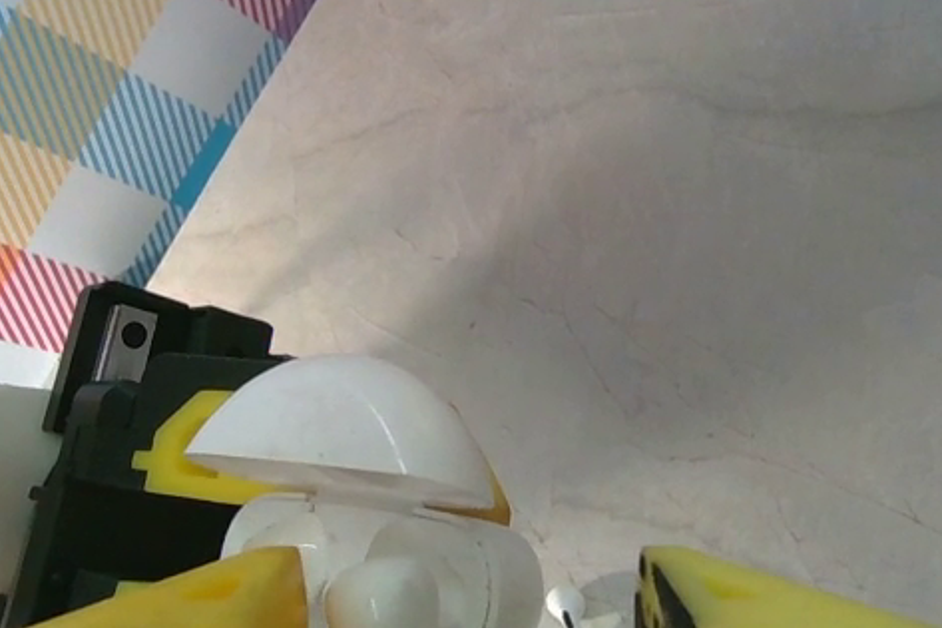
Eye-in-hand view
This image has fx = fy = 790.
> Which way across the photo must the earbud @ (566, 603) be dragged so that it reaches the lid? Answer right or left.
Left.
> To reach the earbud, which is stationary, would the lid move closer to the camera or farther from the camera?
Farther.
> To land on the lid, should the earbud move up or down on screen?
Up.
